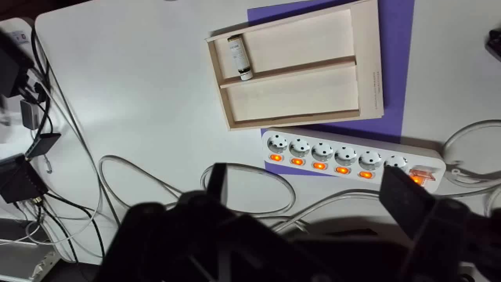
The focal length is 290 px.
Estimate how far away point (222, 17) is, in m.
0.503
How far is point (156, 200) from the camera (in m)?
0.749
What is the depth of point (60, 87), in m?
0.670
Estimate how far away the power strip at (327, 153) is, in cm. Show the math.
Physical span ~ 31.5 cm
Opposite edges: (262, 143), (444, 173)
Apparent span = sqrt((444 - 262)**2 + (173 - 143)**2) = 184 px
Distance = focal length * physical span / apparent span = 290 * 31.5 / 184 = 49.6 cm
